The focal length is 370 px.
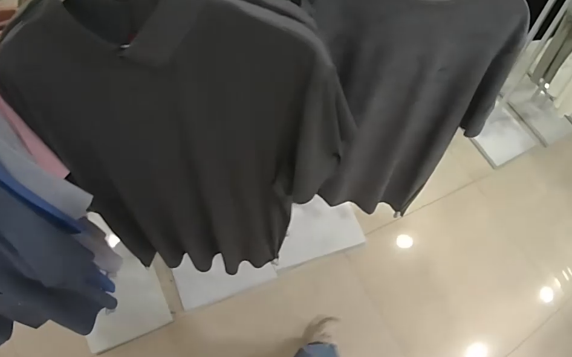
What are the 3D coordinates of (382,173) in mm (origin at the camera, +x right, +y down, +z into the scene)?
(238, -15, 897)

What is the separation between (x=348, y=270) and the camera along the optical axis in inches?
57.35

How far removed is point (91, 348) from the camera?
1.259 meters

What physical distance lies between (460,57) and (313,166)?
0.350 meters

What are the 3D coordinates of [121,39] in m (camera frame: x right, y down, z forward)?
(-0.184, -0.150, 0.356)

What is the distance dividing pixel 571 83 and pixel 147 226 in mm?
1552

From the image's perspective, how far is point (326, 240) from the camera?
1.493 m

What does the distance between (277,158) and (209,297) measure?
1038 mm

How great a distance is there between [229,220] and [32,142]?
0.390m

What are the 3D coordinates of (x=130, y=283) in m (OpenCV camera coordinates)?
(-0.563, 0.353, 1.198)

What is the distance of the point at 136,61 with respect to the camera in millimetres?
360

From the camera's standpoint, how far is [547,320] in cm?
131.6

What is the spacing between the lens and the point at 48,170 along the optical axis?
0.496 m

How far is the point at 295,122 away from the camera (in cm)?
44.7

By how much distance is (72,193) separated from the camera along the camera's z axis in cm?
54.4

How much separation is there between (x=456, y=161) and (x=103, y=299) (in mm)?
1687

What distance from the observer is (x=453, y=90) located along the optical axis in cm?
66.6
